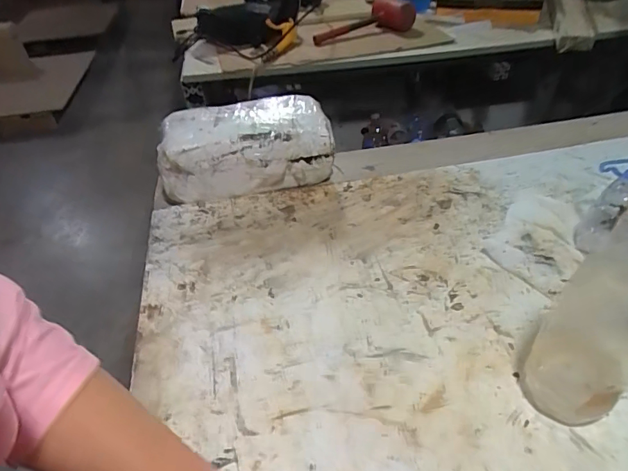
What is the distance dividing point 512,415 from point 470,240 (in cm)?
24.7

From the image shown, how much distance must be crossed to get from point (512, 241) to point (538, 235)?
1.42 inches

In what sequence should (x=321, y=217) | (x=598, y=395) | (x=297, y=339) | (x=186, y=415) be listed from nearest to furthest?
(x=598, y=395), (x=186, y=415), (x=297, y=339), (x=321, y=217)

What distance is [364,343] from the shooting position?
0.476 meters

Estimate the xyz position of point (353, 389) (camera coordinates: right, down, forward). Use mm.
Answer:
(38, 147, 437)

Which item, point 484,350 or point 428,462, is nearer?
point 428,462

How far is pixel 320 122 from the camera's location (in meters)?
0.673

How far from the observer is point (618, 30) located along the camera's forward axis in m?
1.324

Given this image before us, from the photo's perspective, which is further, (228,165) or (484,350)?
(228,165)

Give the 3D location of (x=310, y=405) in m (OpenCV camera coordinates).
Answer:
(-0.003, 0.158, 0.424)

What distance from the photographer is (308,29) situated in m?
1.780

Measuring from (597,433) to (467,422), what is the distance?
0.110 meters

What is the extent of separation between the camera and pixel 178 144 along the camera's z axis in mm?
645

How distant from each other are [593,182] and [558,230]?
5.79 inches

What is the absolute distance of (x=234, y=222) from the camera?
0.657 m

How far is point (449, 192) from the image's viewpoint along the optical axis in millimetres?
682

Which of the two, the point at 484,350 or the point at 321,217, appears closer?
the point at 484,350

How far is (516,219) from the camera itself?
0.616m

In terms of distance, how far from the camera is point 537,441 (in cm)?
38.9

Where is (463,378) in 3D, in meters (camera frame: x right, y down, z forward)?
(0.144, 0.138, 0.438)

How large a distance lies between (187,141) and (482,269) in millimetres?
431

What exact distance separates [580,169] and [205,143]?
0.574 meters

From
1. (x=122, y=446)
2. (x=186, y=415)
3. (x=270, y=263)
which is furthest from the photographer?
(x=270, y=263)
